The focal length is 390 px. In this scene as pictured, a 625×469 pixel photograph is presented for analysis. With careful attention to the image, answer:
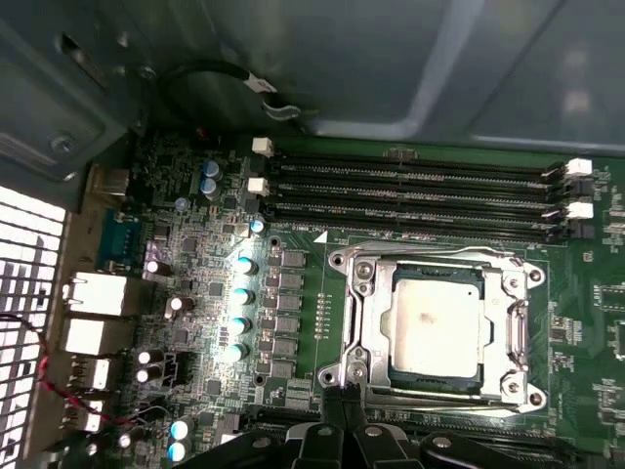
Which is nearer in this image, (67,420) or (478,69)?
(478,69)

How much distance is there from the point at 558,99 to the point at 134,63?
0.545 feet

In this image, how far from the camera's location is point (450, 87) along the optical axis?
0.152 meters

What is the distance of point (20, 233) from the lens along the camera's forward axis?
0.141 metres

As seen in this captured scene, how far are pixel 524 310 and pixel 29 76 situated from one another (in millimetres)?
207

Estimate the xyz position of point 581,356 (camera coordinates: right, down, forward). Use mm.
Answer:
(125, 53, 177)

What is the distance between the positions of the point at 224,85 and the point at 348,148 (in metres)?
0.069

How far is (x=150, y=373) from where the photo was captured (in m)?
0.176

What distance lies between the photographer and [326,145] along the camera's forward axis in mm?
201

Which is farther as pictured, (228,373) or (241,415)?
(228,373)

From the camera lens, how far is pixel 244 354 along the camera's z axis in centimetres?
18.3

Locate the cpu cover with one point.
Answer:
(513,333)

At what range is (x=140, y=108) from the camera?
0.532 feet

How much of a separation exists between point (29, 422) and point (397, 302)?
15.9cm

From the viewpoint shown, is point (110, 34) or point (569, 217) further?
point (569, 217)

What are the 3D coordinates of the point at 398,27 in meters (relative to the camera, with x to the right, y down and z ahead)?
(0.029, -0.070, 0.126)

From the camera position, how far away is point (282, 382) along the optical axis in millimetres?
182

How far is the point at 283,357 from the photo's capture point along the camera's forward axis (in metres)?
0.181
